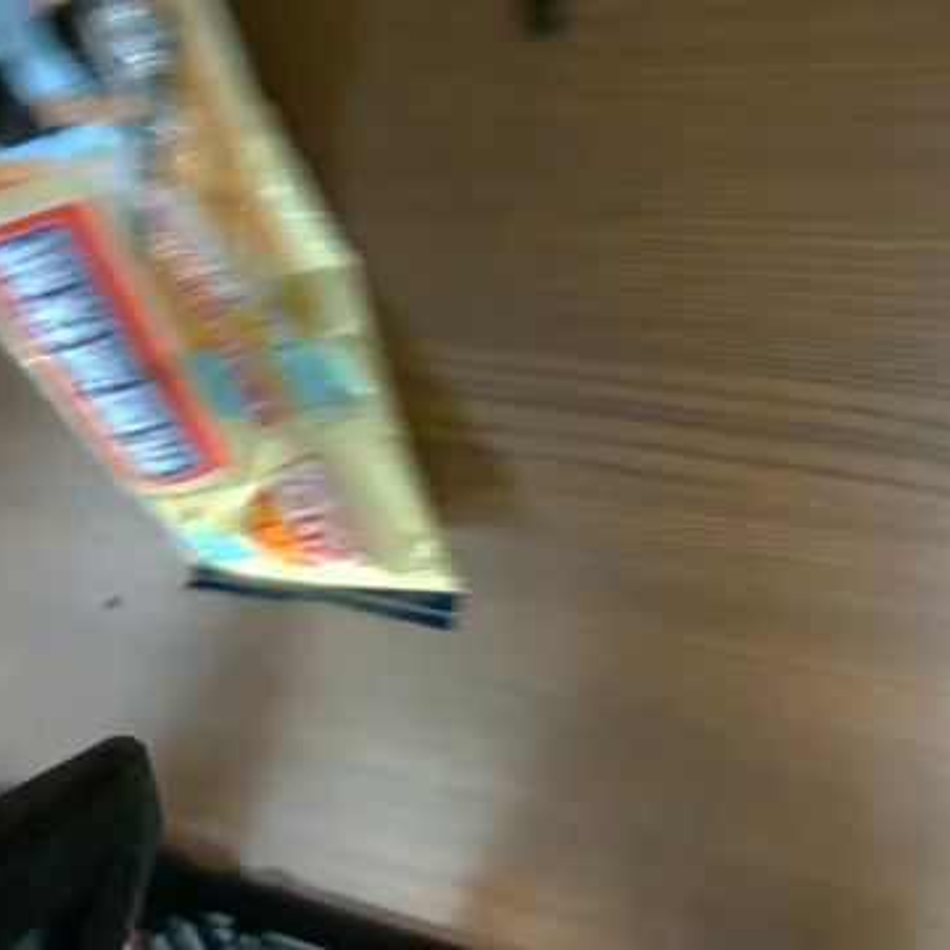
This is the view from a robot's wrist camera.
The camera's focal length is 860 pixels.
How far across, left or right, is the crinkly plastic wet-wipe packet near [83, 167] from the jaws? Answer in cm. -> Left by 11.9cm.
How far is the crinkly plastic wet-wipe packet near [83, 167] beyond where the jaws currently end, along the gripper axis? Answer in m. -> About 0.146m.
